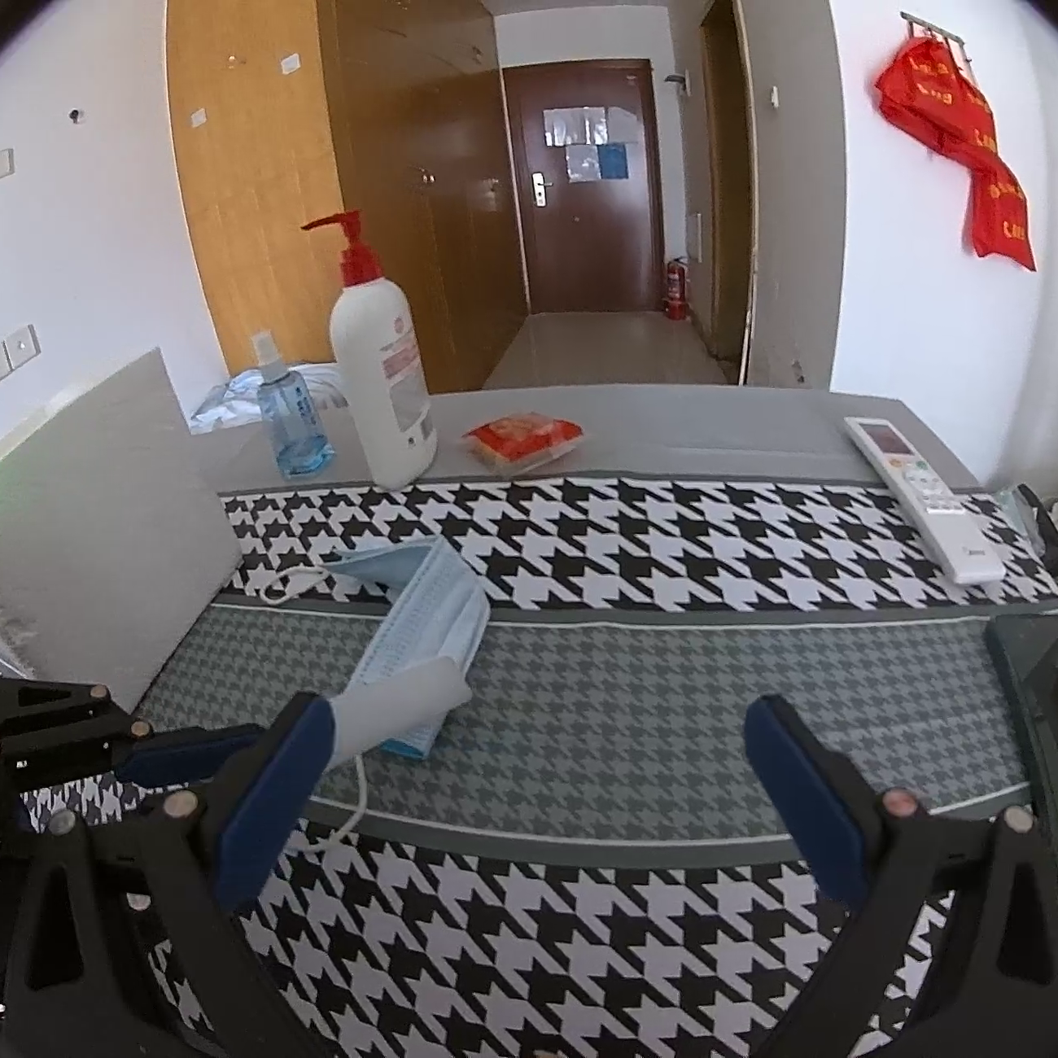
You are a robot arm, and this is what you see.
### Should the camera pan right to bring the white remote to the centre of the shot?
Yes.

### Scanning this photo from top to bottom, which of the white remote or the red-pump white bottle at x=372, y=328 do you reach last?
The white remote.

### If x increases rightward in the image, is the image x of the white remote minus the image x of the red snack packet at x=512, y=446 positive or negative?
Positive.

